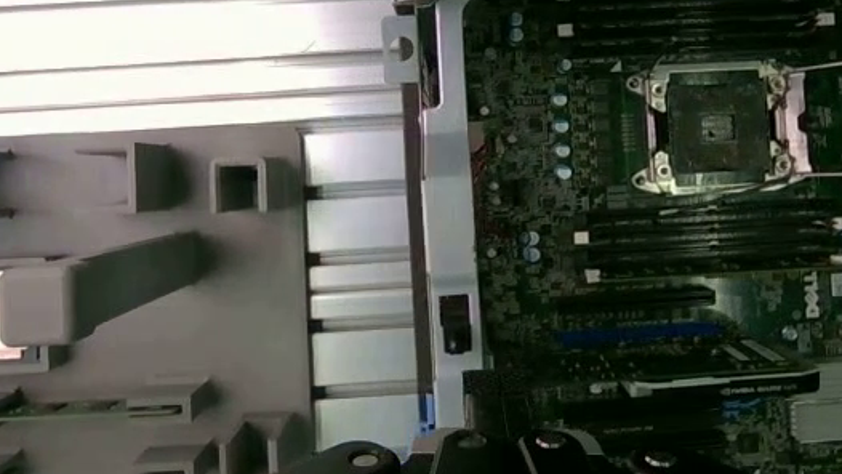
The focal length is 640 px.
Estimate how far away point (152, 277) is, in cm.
31.7
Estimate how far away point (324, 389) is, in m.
0.378
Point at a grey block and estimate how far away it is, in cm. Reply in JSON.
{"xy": [53, 303], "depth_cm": 23.3}
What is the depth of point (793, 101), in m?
0.357
